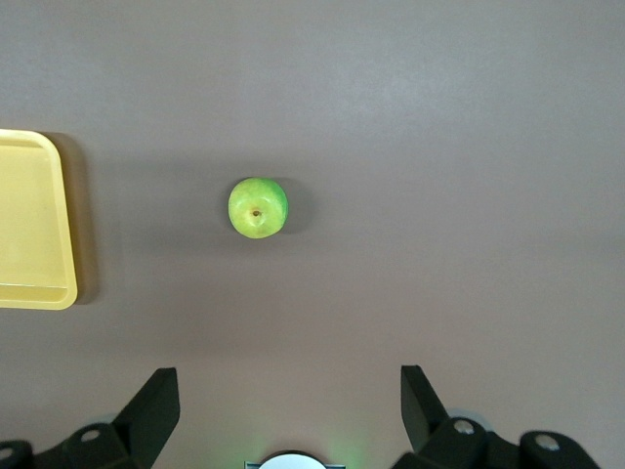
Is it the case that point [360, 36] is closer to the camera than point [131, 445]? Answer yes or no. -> no
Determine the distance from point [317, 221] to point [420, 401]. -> 44.3 centimeters
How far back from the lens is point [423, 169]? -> 53.3 centimeters
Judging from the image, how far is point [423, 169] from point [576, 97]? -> 22.2 centimeters
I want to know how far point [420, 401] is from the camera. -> 12.0 centimeters
